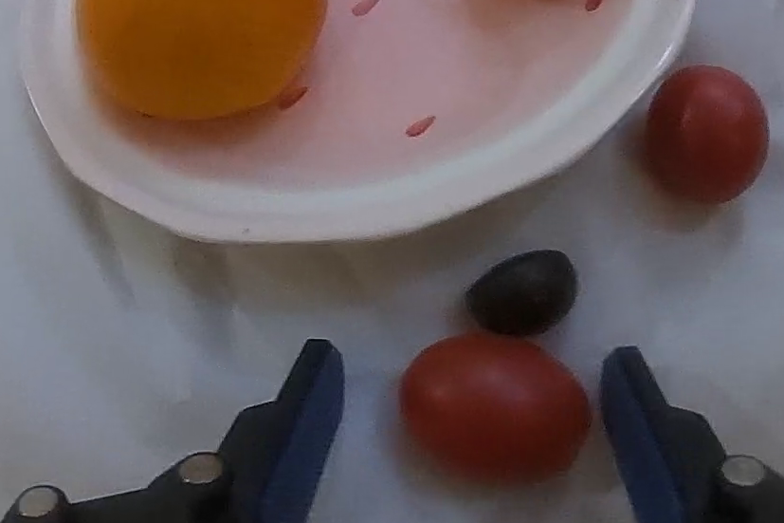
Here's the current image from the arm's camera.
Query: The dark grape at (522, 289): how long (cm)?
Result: 2.5 cm
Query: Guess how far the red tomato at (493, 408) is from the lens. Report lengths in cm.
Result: 10.7 cm
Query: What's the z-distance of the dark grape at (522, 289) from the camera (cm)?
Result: 12.1 cm
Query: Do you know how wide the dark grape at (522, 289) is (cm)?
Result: 1.8 cm
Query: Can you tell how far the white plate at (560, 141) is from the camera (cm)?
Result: 11.7 cm
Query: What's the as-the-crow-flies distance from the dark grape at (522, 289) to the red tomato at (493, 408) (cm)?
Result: 2.6 cm
